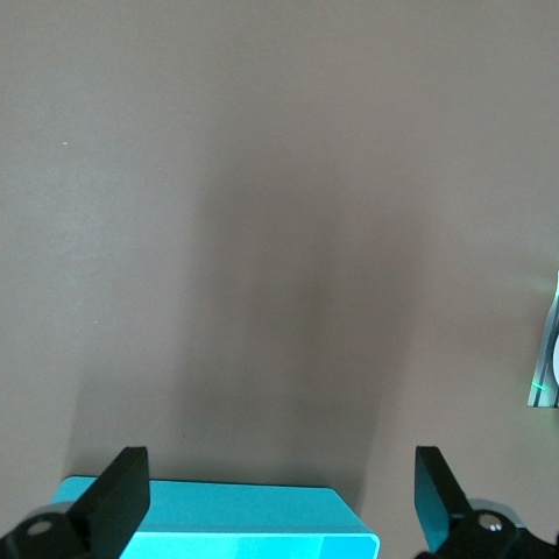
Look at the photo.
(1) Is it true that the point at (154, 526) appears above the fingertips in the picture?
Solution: No.
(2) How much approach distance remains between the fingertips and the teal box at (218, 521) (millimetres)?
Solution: That'd be 250 millimetres.
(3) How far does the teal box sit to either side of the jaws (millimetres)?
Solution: Should be 79 millimetres to the left.
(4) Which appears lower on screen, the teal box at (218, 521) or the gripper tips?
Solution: The teal box at (218, 521) is lower in the photo.
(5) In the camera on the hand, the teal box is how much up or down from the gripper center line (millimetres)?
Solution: Should be 187 millimetres down.
